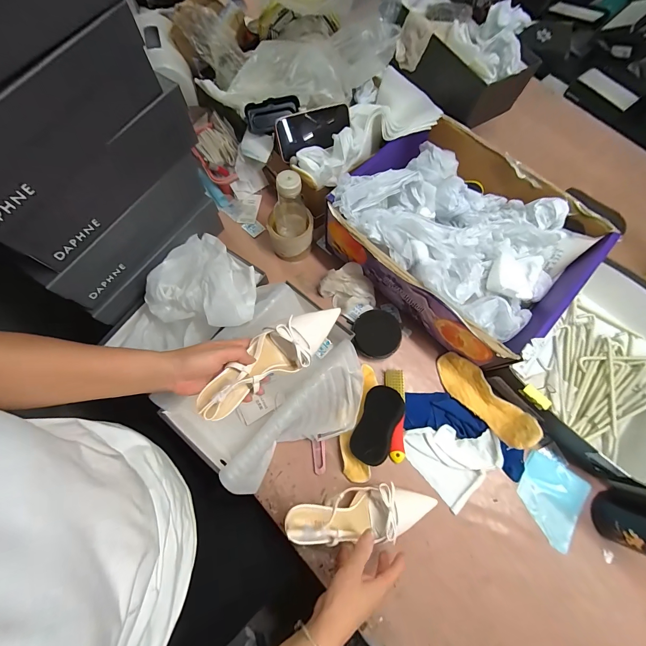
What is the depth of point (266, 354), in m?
0.421
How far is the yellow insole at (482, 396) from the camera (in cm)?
53.2
